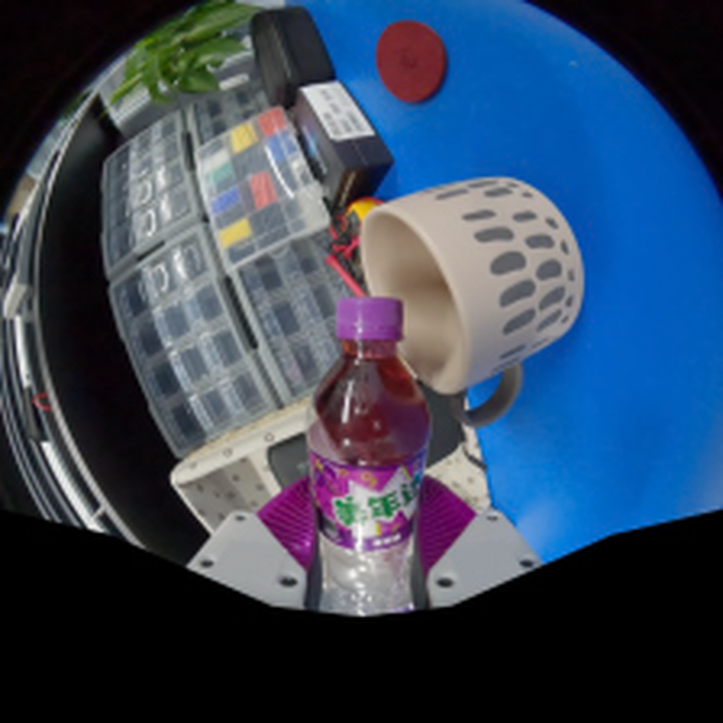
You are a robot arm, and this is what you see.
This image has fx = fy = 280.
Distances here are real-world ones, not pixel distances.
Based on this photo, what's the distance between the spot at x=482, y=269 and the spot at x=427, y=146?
15.5 cm.
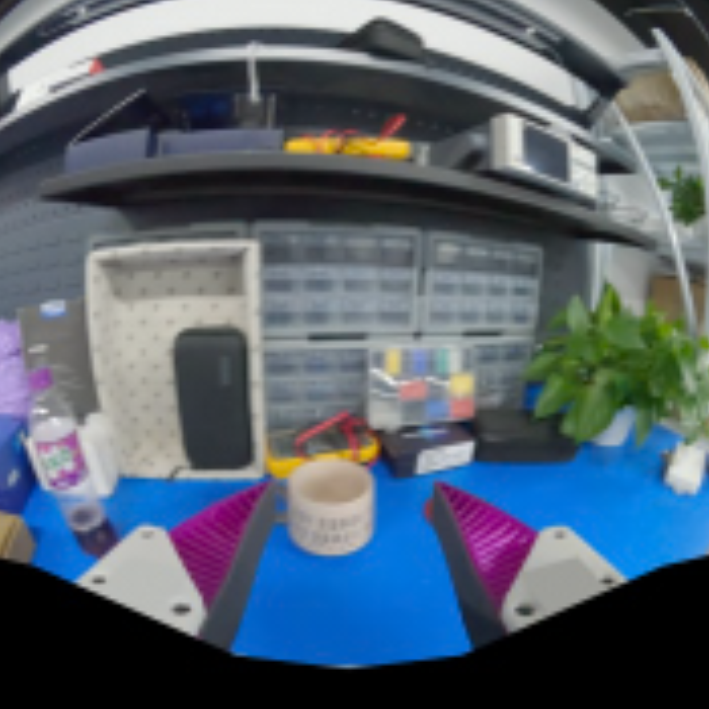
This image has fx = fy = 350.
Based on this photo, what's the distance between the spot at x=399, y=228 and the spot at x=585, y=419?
43.1 cm.
